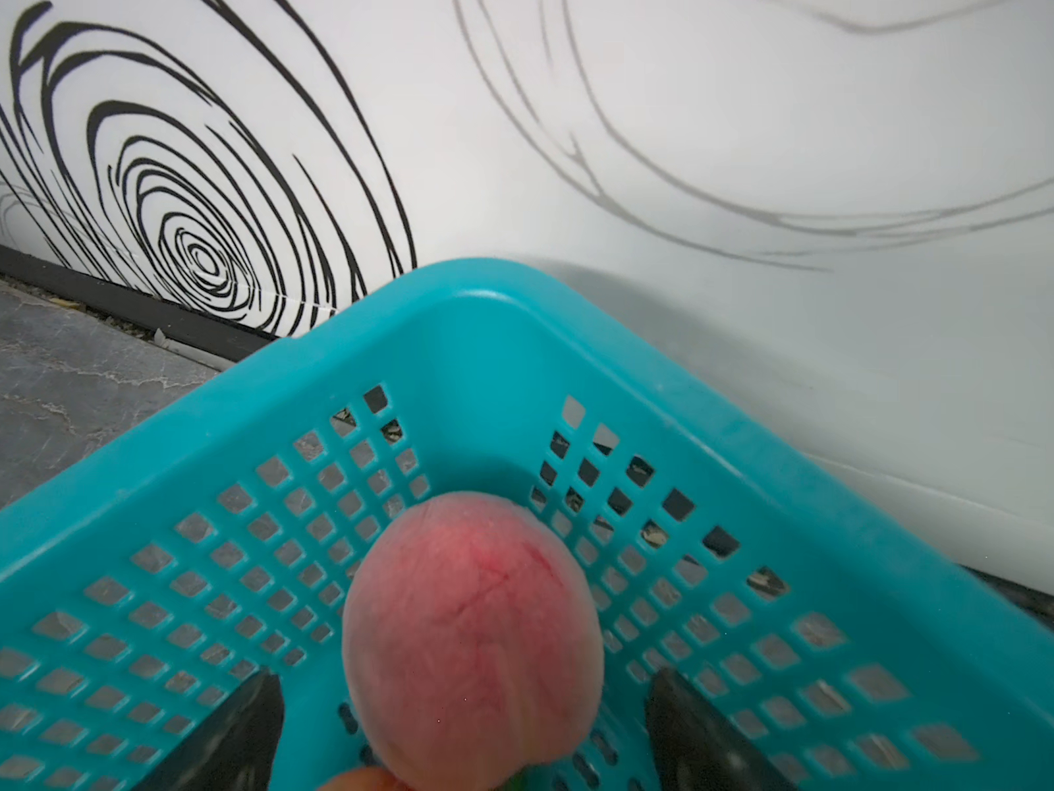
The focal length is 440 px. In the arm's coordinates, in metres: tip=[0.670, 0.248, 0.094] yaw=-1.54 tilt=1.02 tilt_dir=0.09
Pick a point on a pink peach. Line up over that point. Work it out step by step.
Pink peach: pixel (471, 636)
Spot straight below the gripper: (468, 647)
Offset right in the picture ≈ 0.001 m
Offset up in the picture ≈ 0.002 m
Picture right, in the arm's axes = (cos(yaw), sin(yaw)) = (cos(-1.54), sin(-1.54)) = (0.031, -1.000)
Picture up, in the arm's axes = (-sin(yaw), cos(yaw)) = (1.000, 0.031)
Move = offset right × picture right + offset up × picture up = 0.001 × (0.031, -1.000) + 0.002 × (1.000, 0.031) = (0.002, -0.001) m
Goal = tip + move = (0.670, 0.248) + (0.002, -0.001) = (0.672, 0.247) m
Length of the move = √(0.002² + (-0.001)²) = 0.002 m
Already lined up (within 0.02 m)? 0.002 < 0.02, so yes
